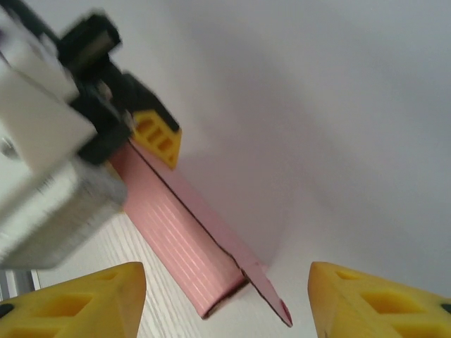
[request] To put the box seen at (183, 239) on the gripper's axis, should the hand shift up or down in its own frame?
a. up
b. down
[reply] b.
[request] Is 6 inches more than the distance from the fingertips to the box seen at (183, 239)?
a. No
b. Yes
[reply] b.
